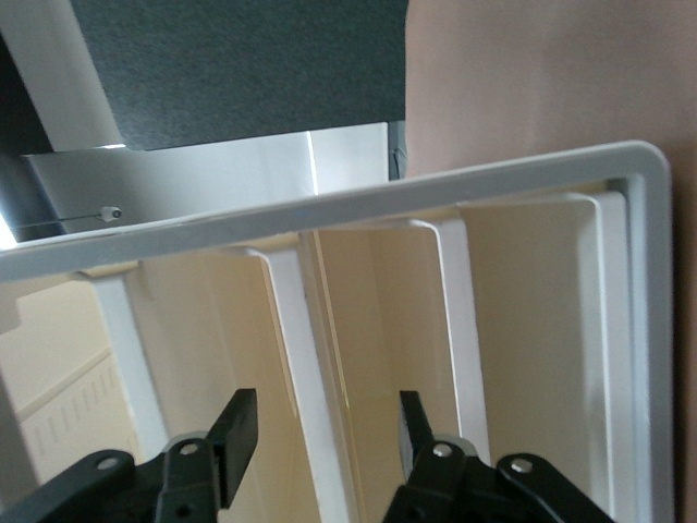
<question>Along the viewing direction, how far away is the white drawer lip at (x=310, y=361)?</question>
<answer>About 0.172 m</answer>
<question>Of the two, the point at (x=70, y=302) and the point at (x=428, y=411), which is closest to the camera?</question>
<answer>The point at (x=70, y=302)</answer>
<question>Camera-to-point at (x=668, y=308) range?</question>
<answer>About 0.173 m</answer>
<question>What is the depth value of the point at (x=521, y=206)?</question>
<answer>About 0.225 m</answer>
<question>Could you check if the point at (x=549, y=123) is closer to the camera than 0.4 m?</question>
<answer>Yes</answer>
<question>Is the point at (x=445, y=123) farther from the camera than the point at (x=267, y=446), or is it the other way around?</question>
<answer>The point at (x=445, y=123)</answer>
